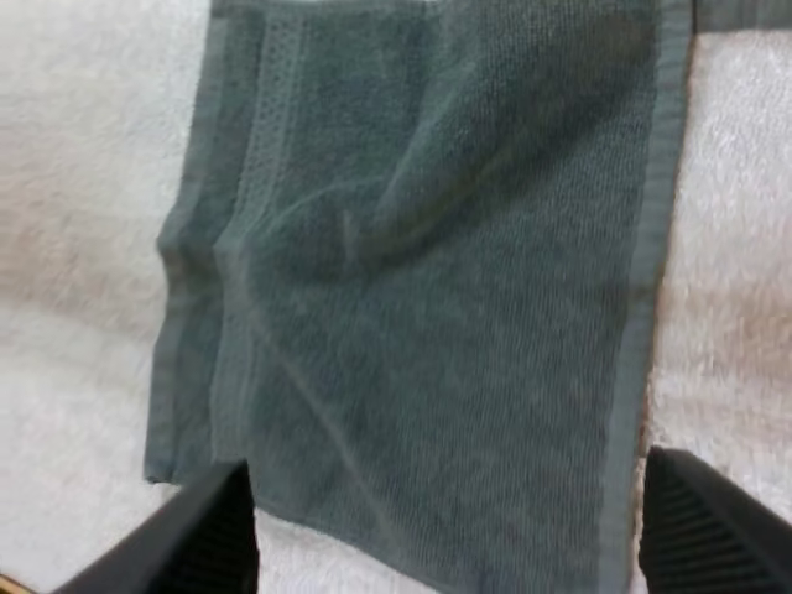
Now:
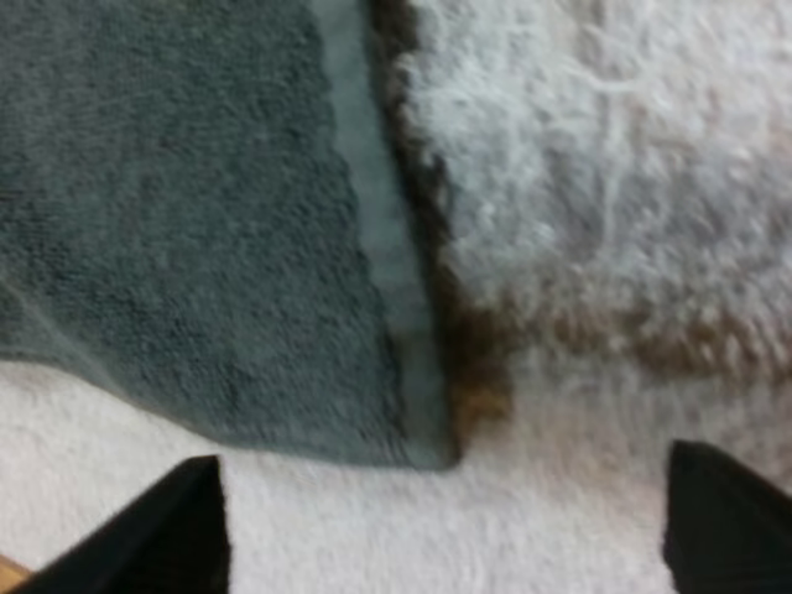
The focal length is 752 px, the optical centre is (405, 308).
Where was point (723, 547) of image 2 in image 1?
on the gripper
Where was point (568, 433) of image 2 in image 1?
out of view
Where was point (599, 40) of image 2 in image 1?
[729, 466]
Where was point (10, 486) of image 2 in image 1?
out of view
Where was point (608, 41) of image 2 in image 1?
[732, 468]
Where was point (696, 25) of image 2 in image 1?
[766, 474]
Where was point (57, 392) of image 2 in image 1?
[319, 544]
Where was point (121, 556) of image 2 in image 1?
on the gripper
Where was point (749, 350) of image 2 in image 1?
out of view
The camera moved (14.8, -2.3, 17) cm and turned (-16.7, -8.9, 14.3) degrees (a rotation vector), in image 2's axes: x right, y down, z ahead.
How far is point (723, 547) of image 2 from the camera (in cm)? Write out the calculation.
Match in image 1: it moves with the camera, so can't triangulate
Estimated depth ~ 8.9 cm
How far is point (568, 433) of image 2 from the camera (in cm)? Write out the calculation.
Match in image 1: out of view, so can't triangulate
Estimated depth ~ 13.8 cm
